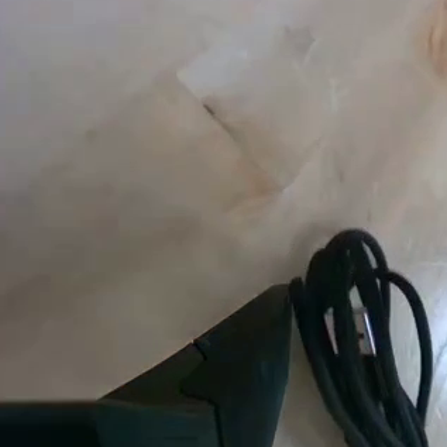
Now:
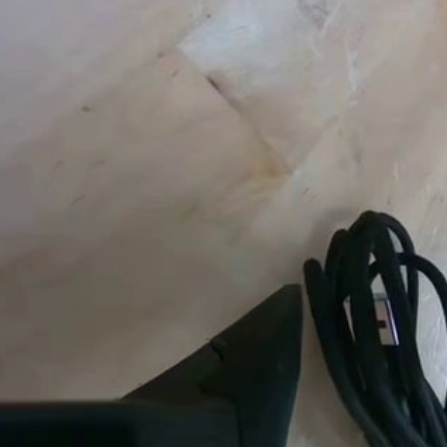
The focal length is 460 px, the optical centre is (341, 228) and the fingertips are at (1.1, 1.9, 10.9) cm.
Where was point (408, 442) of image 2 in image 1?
[386, 442]
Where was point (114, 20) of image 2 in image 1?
[116, 51]
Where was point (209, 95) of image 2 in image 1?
[204, 119]
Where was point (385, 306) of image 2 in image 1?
[363, 319]
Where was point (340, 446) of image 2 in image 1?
[322, 445]
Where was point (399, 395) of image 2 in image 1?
[376, 399]
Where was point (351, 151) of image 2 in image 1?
[334, 169]
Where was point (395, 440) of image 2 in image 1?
[374, 441]
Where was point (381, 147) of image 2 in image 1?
[361, 165]
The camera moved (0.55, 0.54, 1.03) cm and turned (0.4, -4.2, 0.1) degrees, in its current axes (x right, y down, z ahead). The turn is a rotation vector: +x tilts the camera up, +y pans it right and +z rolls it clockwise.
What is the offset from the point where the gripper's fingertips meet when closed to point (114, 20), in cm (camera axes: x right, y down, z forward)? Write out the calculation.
In image 1: (116, 51)
Lens distortion: small
With the camera's turn undone = (116, 51) rotated by (-0.4, 4.2, -0.1) degrees = (157, 61)
Parallax in x = 157 - 114 = 43 px
Pixels from centre = 157 - 341 = -184 px
Depth = (focal length × move right - pixels from centre × move ahead) / parallax = (460 × 0.55 - (-184) × 1.03) / 43 = (253 - (-189.52)) / 43 = 442.52 / 43 = 10.3 cm
Right of the camera = (x - centre x) × depth / focal length = (114 - 341) × 10.3 / 460 = -5.1 cm
Down from the camera = (y - centre y) × depth / focal length = (20 - 228) × 10.3 / 460 = -4.7 cm
From the fingertips = (right, down, depth) - fingertips = (-5.1, -4.7, 10.3) - (1.1, 1.9, 10.9) = (-6.2, -6.6, -0.6) cm
If I closed now, would that point be between the fingertips? no
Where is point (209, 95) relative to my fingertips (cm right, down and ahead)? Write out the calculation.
In image 1: (204, 119)
Lens distortion: small
With the camera's turn undone = (204, 119) rotated by (-0.4, 4.2, -0.1) degrees = (240, 125)
Parallax in x = 240 - 209 = 31 px
Pixels from centre = 240 - 341 = -101 px
Depth = (focal length × move right - pixels from centre × move ahead) / parallax = (460 × 0.55 - (-101) × 1.03) / 31 = (253 - (-104.03)) / 31 = 357.03 / 31 = 11.5 cm
Right of the camera = (x - centre x) × depth / focal length = (209 - 341) × 11.5 / 460 = -3.3 cm
Down from the camera = (y - centre y) × depth / focal length = (95 - 228) × 11.5 / 460 = -3.3 cm
From the fingertips = (right, down, depth) - fingertips = (-3.3, -3.3, 11.5) - (1.1, 1.9, 10.9) = (-4.4, -5.2, 0.6) cm
If I closed now, would that point be between the fingertips? no
